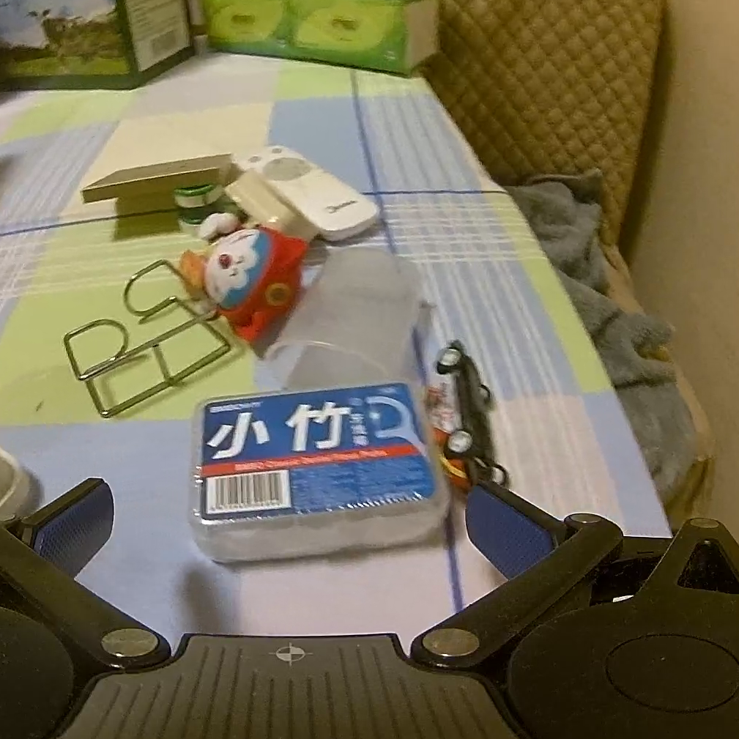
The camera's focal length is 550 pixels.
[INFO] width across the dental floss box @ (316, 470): 3 inches
